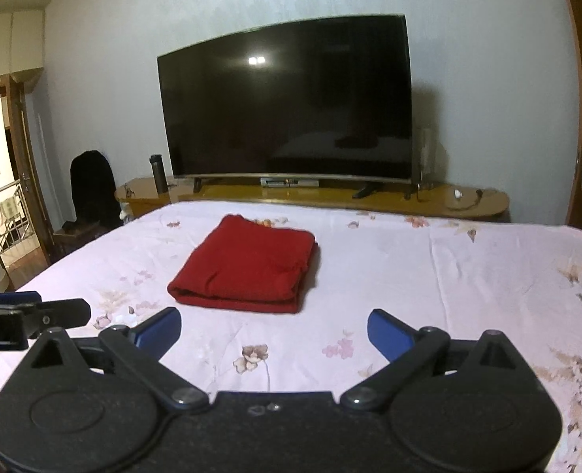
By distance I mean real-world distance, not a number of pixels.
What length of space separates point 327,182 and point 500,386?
128.7 centimetres

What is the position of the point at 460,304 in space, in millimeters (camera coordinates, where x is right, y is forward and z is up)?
(286, 430, -112)

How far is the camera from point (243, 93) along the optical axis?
1191 mm

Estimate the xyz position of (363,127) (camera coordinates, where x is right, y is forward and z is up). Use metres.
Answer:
(0.290, 1.102, 0.432)

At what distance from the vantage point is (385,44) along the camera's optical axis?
0.916 metres

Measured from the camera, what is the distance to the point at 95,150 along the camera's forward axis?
1997 millimetres

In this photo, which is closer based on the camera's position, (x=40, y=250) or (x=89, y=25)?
(x=89, y=25)

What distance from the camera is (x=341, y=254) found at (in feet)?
1.997

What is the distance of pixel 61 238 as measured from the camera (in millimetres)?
2024

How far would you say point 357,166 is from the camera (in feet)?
3.886

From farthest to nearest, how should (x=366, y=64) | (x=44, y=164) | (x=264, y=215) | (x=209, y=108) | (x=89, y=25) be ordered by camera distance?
1. (x=44, y=164)
2. (x=89, y=25)
3. (x=209, y=108)
4. (x=366, y=64)
5. (x=264, y=215)

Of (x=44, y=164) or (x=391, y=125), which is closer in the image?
(x=391, y=125)

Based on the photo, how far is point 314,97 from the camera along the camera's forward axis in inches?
43.67

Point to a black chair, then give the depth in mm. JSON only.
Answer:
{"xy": [91, 187], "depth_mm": 2023}

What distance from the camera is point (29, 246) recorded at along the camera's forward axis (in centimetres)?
252.3

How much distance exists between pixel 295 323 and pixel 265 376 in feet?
0.357

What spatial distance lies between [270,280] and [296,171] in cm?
86.7

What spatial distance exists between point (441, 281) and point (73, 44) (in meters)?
2.923
